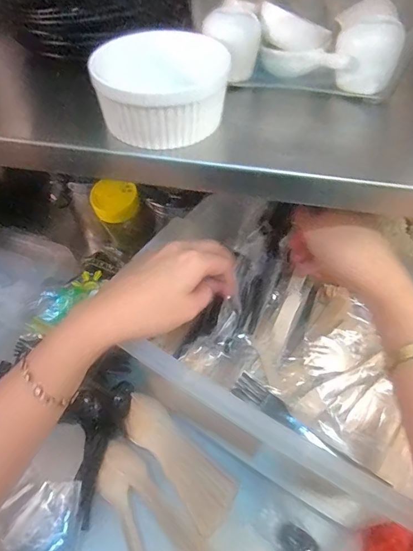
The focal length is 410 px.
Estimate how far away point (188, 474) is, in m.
0.46
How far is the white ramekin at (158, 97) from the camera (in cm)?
29.7
